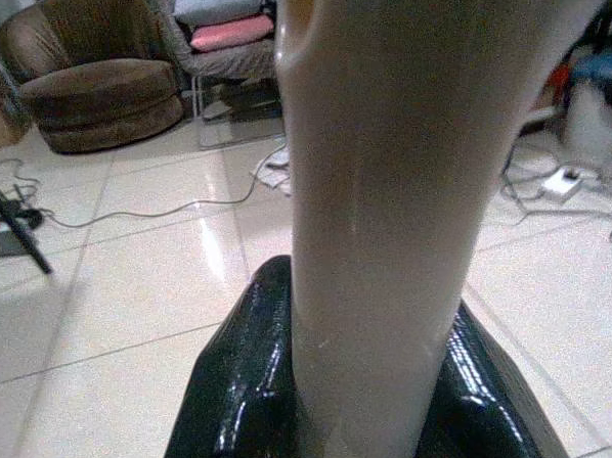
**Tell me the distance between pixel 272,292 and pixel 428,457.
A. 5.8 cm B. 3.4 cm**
B.

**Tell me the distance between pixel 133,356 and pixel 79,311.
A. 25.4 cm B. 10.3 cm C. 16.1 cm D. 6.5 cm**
A.

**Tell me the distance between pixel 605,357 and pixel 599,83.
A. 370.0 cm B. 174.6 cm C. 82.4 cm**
C.

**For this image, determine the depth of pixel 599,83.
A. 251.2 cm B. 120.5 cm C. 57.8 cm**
B.

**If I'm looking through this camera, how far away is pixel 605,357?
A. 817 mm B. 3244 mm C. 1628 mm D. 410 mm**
A.

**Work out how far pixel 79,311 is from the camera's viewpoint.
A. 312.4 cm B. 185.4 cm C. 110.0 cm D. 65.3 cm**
C.

